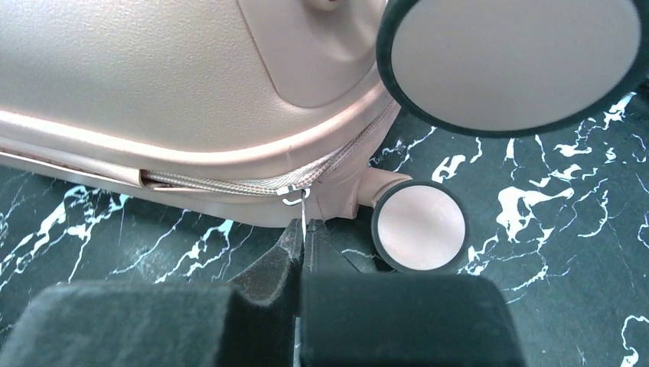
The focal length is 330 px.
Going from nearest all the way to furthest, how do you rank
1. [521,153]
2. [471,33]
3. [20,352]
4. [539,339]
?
1. [20,352]
2. [471,33]
3. [539,339]
4. [521,153]

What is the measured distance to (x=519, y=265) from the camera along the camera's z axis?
0.21 metres

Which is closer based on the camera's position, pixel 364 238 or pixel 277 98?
pixel 277 98

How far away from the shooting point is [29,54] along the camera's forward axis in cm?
10.8

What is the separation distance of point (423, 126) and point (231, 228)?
0.560 feet

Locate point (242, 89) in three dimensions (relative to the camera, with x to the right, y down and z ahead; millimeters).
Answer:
(-26, -31, 103)

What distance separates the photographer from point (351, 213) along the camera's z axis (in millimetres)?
224

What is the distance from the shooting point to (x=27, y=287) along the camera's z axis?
259 mm

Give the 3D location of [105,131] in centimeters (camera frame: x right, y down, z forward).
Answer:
(-8.6, -2.2, 12.8)

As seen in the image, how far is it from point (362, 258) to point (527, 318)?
106 millimetres

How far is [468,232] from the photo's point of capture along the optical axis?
203mm

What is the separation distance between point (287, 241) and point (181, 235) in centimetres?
17.8

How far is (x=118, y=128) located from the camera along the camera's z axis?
0.412 feet

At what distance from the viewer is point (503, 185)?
0.23 metres

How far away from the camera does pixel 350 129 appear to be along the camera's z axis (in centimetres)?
12.1

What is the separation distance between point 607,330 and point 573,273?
1.33 inches

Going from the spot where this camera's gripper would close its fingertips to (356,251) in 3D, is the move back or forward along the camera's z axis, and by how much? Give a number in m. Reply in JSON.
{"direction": "forward", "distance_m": 0.083}

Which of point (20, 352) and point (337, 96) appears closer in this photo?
point (20, 352)

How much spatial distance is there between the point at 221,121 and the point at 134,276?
0.20m

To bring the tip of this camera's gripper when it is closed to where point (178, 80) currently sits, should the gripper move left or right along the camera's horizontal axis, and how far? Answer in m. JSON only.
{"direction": "left", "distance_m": 0.038}

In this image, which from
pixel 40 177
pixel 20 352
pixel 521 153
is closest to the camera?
pixel 20 352

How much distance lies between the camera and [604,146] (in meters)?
0.23

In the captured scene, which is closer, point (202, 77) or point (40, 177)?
point (202, 77)

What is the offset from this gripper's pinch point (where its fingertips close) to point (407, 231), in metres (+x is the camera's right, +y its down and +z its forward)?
(0.059, 0.010, 0.057)

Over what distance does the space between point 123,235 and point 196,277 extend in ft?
0.25

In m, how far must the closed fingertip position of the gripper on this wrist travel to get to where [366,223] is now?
0.10

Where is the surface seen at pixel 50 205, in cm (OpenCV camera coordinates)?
(-24.2, 1.6, 28.9)
